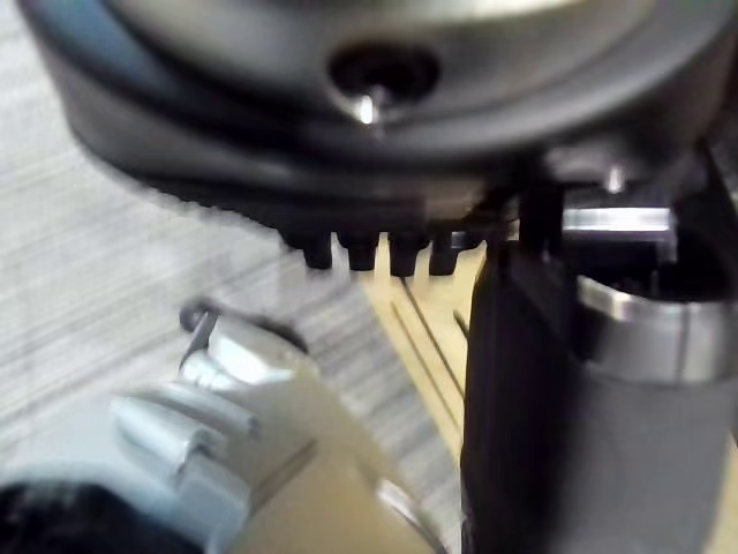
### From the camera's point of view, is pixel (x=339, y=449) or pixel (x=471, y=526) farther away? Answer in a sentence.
In terms of distance to the camera, between pixel (x=471, y=526) and pixel (x=339, y=449) the larger belongs to pixel (x=339, y=449).

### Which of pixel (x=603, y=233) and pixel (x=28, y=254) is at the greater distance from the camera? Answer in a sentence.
In this photo, of pixel (x=603, y=233) and pixel (x=28, y=254), the more distant one is pixel (x=28, y=254).

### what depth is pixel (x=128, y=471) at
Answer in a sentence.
Pixel (x=128, y=471) lies at roughly 7.6cm from the camera.

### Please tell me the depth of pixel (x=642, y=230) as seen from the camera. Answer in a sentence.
From where the picture was taken, pixel (x=642, y=230) is about 5.0cm away.

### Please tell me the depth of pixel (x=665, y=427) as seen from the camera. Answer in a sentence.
The estimated depth of pixel (x=665, y=427) from the camera is 4.4cm.

